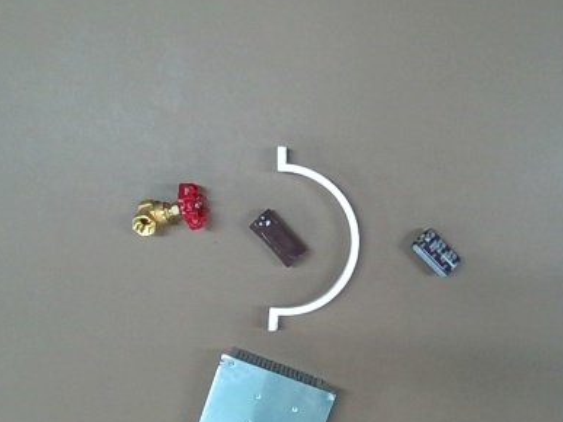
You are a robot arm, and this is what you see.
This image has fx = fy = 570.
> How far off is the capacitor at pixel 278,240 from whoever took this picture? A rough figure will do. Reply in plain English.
Measured from the camera, the capacitor at pixel 278,240 is 60 centimetres away.
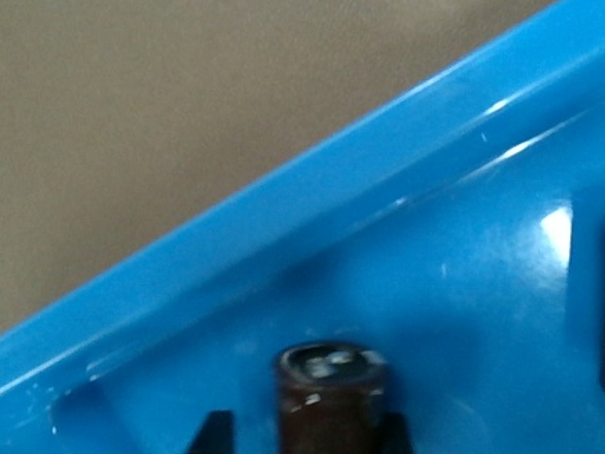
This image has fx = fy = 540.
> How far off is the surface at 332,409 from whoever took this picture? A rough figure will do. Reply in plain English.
Measured from the camera, the surface at 332,409 is 13 centimetres away.
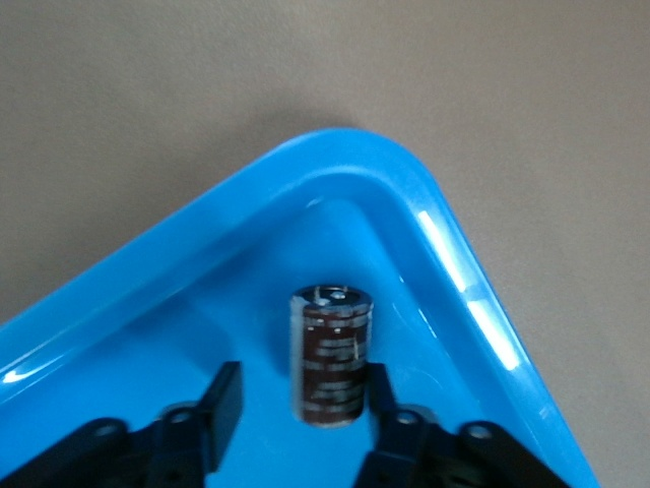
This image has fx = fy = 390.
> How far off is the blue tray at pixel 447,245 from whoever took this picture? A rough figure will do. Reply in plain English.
Measured from the camera, the blue tray at pixel 447,245 is 13 centimetres away.
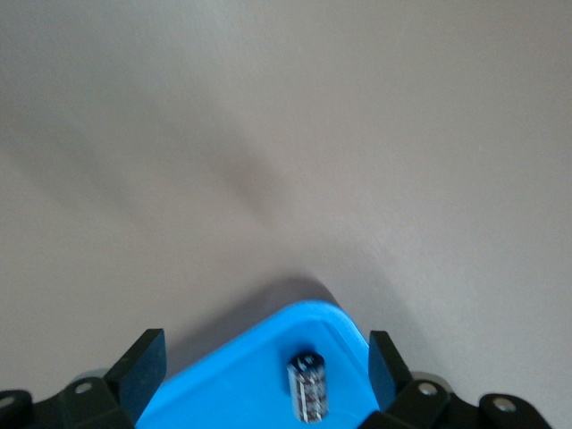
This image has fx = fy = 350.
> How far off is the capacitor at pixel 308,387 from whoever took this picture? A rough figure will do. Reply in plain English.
Measured from the camera, the capacitor at pixel 308,387 is 26 centimetres away.
